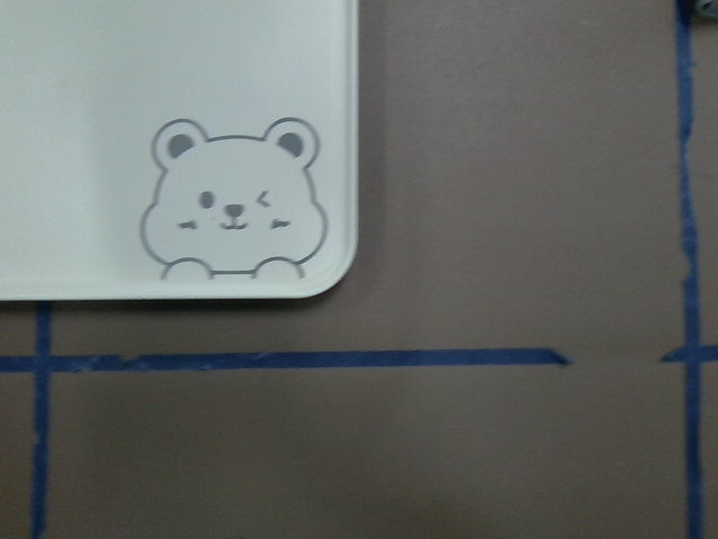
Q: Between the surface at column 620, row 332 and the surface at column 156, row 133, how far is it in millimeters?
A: 311
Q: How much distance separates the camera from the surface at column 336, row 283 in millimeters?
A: 318
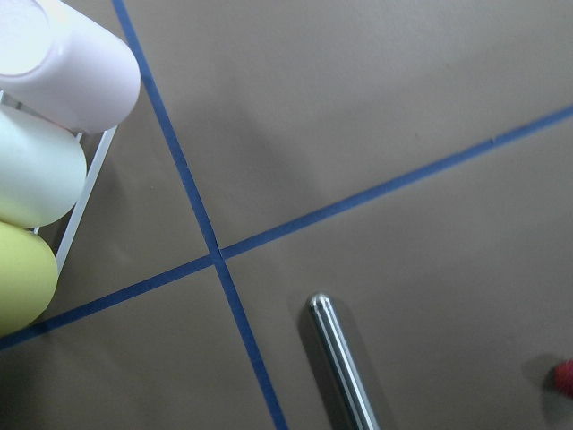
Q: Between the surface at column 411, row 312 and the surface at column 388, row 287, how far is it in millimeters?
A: 28
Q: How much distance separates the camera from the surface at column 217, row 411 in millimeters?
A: 344
